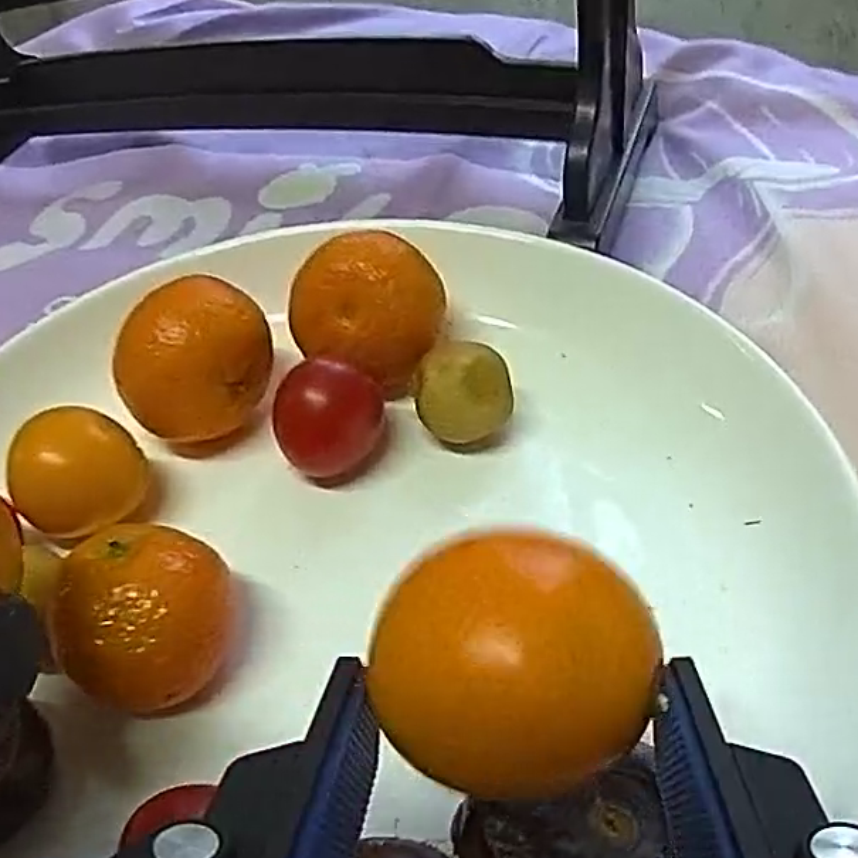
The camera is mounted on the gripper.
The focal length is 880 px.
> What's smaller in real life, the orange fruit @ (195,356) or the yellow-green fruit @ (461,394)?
The yellow-green fruit
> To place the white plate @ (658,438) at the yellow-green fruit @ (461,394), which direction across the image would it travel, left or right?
Left
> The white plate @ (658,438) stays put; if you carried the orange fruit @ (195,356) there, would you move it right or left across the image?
Right
